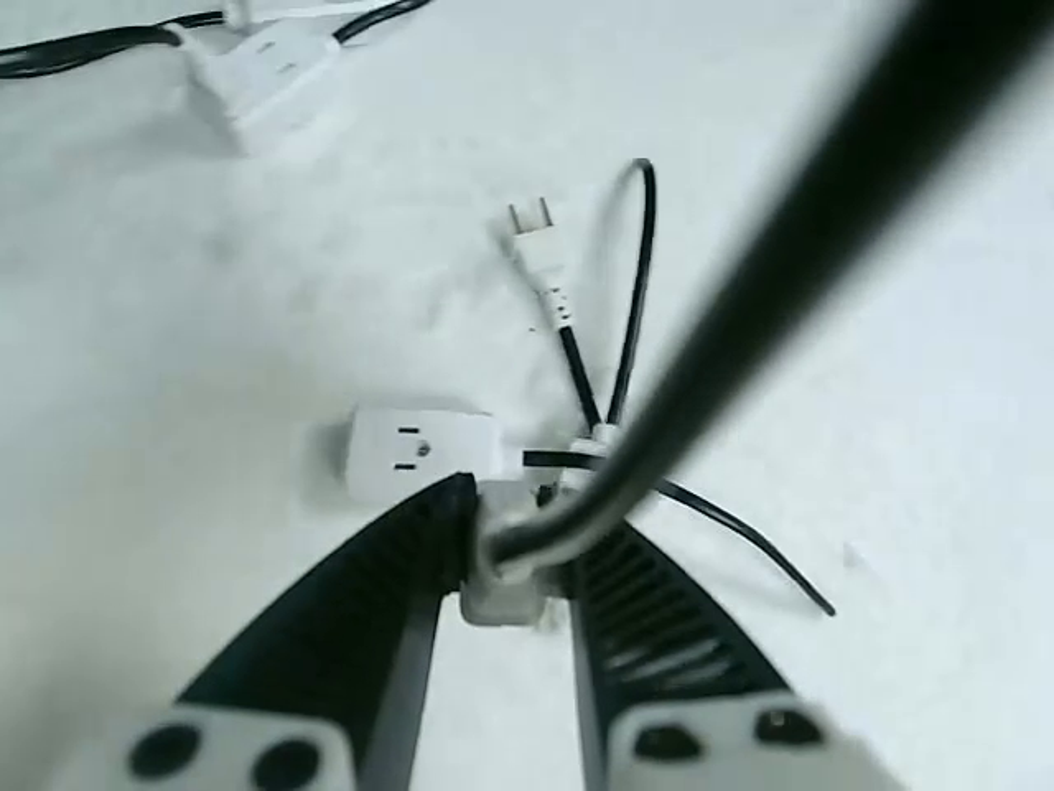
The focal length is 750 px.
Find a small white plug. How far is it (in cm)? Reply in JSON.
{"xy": [257, 91], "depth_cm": 29.1}
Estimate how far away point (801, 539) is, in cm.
26.7
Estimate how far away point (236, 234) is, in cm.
27.8
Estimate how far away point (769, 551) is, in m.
0.258
